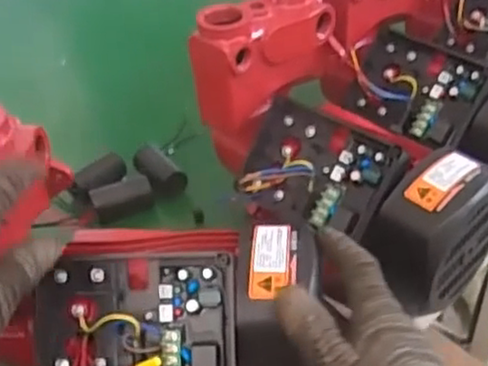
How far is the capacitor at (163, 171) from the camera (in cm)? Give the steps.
Endpoints: (137, 150), (181, 193)
Actual span ~ 6.2 cm
Apparent span = sqrt((181 - 137)**2 + (193 - 150)**2) = 62 px
Focal length ~ 680 px
Distance from the camera = focal length * actual span / apparent span = 680 * 6.2 / 62 = 68.0 cm
